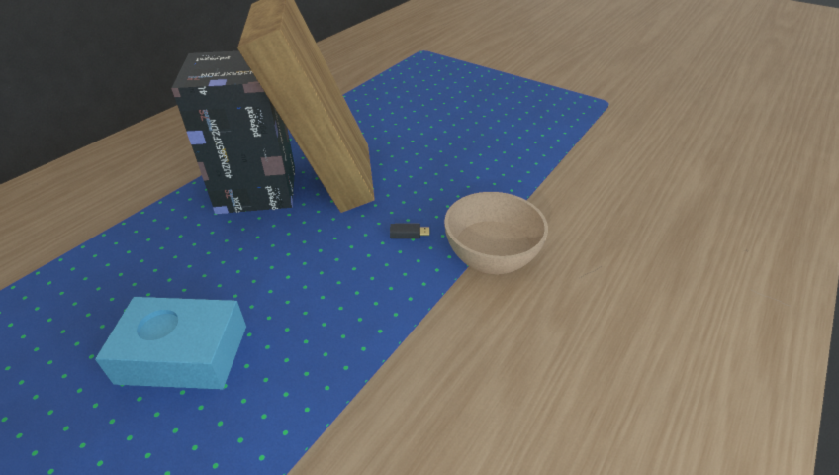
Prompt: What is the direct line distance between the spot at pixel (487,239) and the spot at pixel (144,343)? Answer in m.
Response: 0.229

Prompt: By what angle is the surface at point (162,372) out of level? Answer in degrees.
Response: 90

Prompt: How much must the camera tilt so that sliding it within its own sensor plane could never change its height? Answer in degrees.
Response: 48

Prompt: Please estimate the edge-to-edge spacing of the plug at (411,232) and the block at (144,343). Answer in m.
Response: 0.119

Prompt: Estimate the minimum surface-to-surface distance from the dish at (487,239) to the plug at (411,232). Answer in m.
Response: 0.016

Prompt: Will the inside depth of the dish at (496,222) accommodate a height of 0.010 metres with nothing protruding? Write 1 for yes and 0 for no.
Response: 1

